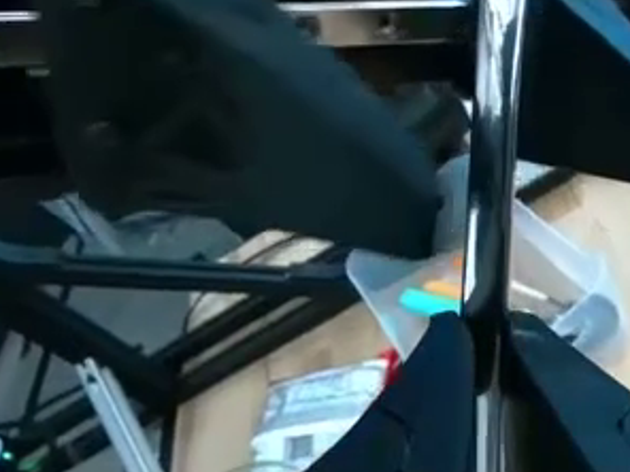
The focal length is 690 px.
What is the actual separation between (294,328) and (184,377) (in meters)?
0.138

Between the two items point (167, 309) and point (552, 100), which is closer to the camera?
point (552, 100)

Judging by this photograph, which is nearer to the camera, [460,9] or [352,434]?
[352,434]

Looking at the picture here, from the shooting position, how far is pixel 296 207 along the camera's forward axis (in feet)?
0.330

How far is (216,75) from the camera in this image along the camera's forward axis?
4.13 inches

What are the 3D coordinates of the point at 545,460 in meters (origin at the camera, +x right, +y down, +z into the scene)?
(0.027, 0.026, 0.077)

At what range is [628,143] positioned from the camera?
0.389 feet

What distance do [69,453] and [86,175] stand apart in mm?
734

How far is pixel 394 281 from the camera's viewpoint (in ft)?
1.959

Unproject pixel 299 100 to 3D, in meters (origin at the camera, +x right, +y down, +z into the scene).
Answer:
(-0.002, -0.018, 0.093)

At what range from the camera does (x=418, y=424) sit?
0.231 feet

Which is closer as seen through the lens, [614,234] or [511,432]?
[511,432]

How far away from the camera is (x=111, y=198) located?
13.4 centimetres

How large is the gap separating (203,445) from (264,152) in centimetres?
60.7

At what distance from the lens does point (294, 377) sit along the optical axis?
642mm

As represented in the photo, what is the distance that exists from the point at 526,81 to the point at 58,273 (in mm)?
532

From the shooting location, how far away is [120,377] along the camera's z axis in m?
0.691
